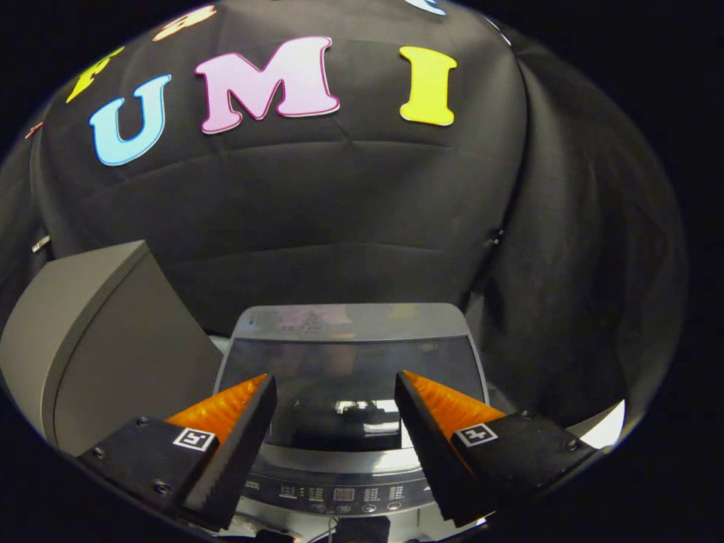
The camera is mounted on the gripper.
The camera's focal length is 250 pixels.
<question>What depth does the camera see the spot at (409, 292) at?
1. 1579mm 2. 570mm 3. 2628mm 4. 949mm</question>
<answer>4. 949mm</answer>
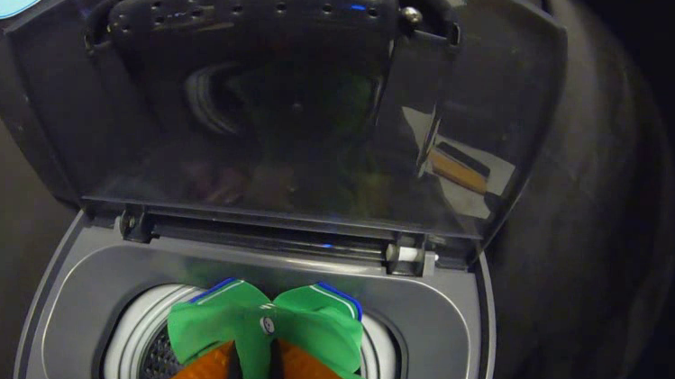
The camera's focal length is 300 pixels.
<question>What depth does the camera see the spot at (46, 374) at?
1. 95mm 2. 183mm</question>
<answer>1. 95mm</answer>
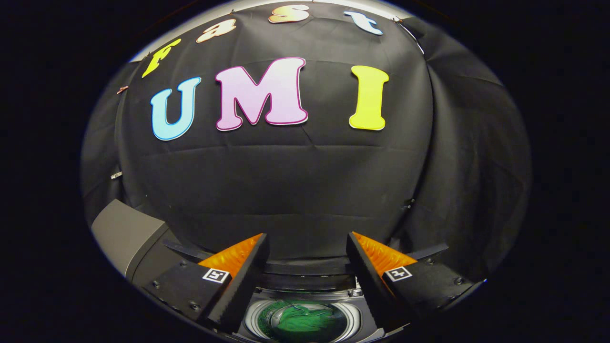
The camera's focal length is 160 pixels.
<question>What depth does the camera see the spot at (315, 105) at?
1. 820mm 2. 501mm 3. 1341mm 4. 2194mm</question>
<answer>2. 501mm</answer>
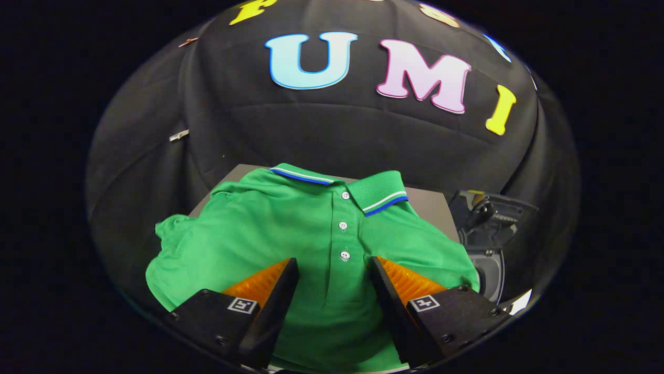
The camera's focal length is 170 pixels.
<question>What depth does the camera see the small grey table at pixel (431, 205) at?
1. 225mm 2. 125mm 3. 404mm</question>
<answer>1. 225mm</answer>
